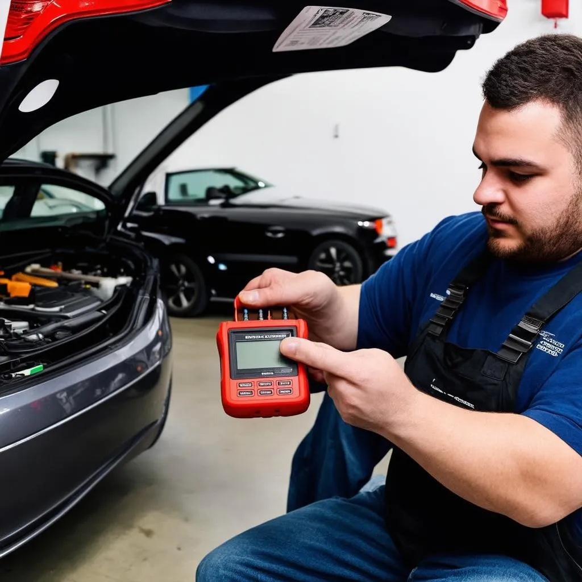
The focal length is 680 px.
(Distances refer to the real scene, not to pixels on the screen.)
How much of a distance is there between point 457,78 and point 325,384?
18.5 ft

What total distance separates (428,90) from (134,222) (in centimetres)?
328

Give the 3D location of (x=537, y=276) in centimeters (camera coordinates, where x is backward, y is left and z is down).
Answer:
(-121, -44, -3)

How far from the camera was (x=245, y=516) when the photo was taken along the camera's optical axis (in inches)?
95.0

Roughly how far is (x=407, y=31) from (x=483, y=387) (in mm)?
809

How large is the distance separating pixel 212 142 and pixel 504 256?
6.82 meters

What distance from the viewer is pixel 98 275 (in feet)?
9.44

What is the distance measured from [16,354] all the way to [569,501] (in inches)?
57.1

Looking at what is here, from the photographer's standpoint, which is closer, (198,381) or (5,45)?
(5,45)

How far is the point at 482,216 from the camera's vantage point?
148 centimetres

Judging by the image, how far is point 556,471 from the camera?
0.99 meters

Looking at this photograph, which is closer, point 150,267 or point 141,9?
point 141,9

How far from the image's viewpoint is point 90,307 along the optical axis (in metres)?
2.38

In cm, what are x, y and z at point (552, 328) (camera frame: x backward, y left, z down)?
(-114, -44, 6)

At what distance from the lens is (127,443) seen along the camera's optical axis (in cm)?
215

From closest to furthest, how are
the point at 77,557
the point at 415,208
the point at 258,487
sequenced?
the point at 77,557
the point at 258,487
the point at 415,208

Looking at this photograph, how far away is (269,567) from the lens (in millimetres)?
1261

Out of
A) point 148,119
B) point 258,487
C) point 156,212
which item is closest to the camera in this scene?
point 258,487

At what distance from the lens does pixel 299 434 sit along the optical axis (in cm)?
307

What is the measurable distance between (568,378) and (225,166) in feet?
22.5

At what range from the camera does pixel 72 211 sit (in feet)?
10.4

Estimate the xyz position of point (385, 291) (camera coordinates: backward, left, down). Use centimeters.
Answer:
(-154, -22, 0)

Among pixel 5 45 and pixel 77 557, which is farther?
pixel 77 557
